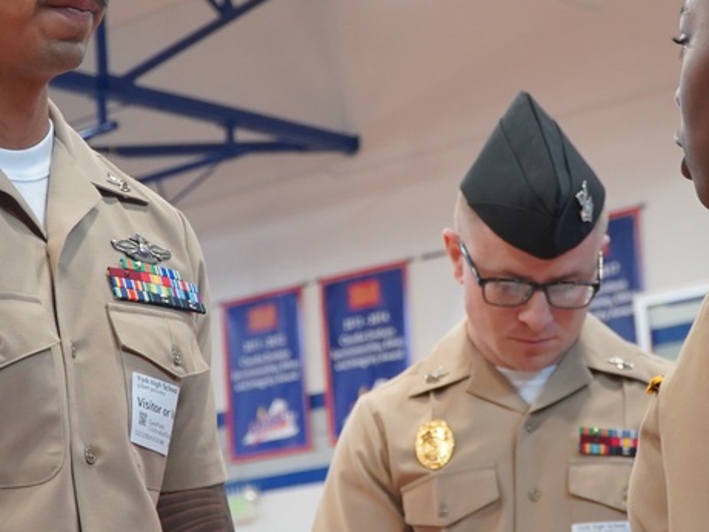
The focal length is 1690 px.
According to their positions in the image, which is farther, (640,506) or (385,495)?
(385,495)

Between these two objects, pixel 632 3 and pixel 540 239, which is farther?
pixel 632 3

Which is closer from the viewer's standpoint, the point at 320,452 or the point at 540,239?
the point at 540,239

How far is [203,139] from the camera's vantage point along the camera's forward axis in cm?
1524

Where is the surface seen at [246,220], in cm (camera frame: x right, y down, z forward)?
(-98, -41, 1541)

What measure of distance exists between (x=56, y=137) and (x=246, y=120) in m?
11.5

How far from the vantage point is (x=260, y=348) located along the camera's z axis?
578 inches

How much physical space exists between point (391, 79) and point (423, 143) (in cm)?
65

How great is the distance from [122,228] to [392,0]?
39.1 ft

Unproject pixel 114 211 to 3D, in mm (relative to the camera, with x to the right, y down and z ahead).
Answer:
(-305, -69, 2150)

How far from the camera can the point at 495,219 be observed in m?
3.59

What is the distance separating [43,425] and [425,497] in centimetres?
166

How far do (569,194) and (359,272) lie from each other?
34.7 ft

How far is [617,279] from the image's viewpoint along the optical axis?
40.7 ft

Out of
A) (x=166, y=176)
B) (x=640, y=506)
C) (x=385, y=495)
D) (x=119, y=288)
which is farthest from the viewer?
(x=166, y=176)

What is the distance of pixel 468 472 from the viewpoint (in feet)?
11.2

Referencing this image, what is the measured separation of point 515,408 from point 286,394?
10.9 metres

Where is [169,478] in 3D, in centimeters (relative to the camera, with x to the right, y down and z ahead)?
(-24, 27, 216)

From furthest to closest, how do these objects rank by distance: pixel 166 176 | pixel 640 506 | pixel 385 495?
pixel 166 176, pixel 385 495, pixel 640 506

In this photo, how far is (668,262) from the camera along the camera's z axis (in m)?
12.1

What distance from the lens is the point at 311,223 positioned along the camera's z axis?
14.8 meters

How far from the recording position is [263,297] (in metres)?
14.8

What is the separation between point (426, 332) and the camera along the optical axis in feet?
44.1
